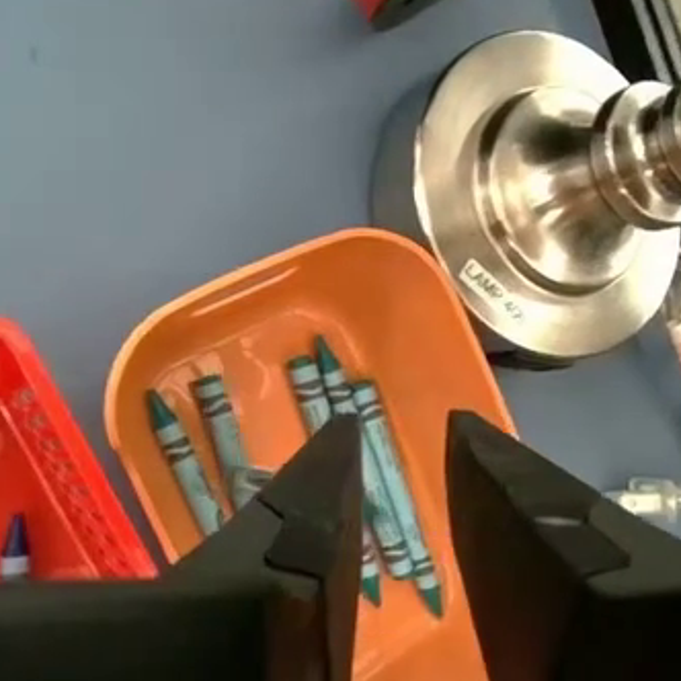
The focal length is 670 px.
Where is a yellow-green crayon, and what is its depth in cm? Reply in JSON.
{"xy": [304, 374], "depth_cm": 23.0}
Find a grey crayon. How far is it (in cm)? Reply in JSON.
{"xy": [390, 538], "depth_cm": 23.7}
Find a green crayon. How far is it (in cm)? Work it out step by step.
Pixel: (364, 390)
Edge pixels: (361, 382), (439, 616)
Apparent span = √((439 − 361)² + (616 − 382)²) = 247 px
Physical span ≈ 9.1 cm
Depth = focal length × physical span / apparent span = 670 × 9.1 / 247 = 24.7 cm
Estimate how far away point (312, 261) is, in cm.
19.0
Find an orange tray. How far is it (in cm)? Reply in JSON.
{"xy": [353, 288], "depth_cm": 22.0}
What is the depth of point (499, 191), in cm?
23.0
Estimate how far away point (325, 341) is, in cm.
23.8
